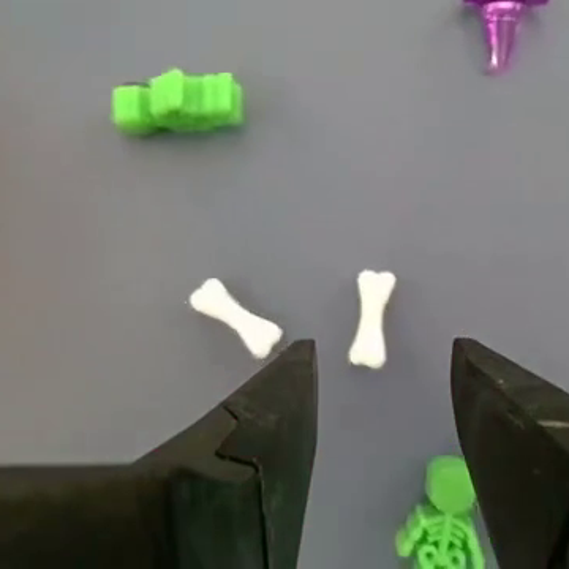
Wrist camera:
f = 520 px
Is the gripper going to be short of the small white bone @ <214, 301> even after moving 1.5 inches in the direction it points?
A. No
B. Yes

A.

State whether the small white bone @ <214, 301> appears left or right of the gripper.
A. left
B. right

A.

